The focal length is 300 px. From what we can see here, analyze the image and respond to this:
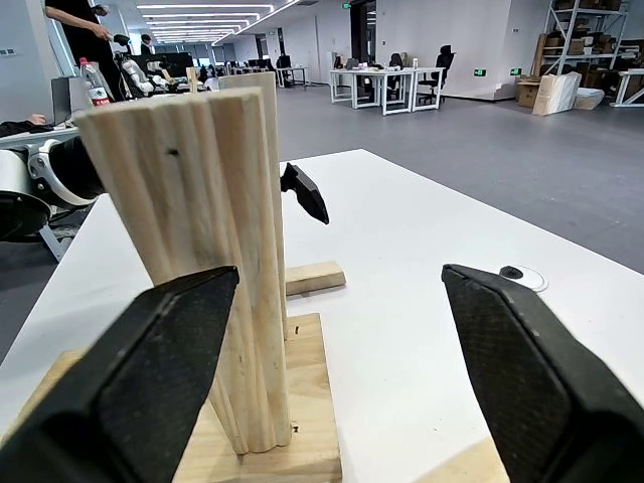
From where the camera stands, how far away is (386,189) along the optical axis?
0.661m

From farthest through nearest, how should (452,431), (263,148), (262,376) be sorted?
(452,431) → (262,376) → (263,148)

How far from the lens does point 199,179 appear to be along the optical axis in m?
0.090

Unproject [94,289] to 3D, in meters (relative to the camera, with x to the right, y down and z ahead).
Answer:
(-0.328, 0.044, 0.417)

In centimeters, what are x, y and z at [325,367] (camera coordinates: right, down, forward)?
(-0.7, 9.2, 25.2)

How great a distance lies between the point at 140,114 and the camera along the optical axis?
79 millimetres

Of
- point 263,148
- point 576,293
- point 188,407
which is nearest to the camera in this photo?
point 188,407

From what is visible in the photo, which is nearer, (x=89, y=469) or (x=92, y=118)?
(x=89, y=469)

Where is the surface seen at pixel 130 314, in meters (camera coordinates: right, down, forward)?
(-0.043, 0.012, 0.064)

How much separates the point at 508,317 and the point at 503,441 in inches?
1.12

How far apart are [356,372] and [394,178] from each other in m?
0.534

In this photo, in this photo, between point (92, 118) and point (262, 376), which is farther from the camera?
point (262, 376)

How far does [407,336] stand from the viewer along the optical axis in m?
0.313

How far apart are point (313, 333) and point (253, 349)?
0.470 feet

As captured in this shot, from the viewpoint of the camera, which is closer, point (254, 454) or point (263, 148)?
point (263, 148)

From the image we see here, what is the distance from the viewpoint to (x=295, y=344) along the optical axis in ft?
0.905

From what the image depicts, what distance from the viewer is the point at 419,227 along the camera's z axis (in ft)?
1.665

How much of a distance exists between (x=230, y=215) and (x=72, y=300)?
431 millimetres

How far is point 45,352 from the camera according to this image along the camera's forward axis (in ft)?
1.065

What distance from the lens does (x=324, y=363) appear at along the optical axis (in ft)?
0.841

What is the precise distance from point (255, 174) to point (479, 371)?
0.279 feet

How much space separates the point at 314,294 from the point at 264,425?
0.205 metres

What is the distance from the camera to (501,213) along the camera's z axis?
1.737 feet
